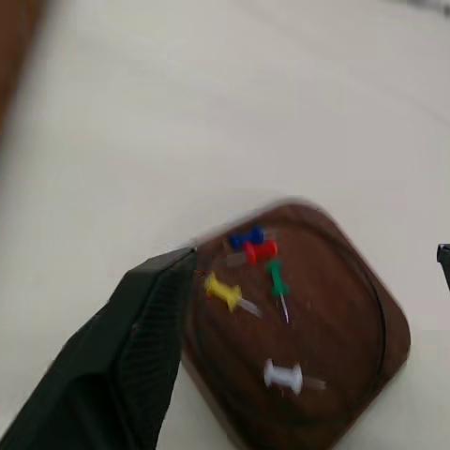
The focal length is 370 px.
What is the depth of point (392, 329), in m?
0.178
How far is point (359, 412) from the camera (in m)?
0.156
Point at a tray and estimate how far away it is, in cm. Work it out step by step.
Position in the image: (362, 328)
Opposite edges: (214, 235), (353, 423)
Span in the image = √((353 - 214)² + (423 - 235)²) = 234 px
True span ≈ 10.0 cm
Distance = focal length × true span / span in the image = 370 × 10.0 / 234 = 15.8 cm
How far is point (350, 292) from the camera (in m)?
0.176
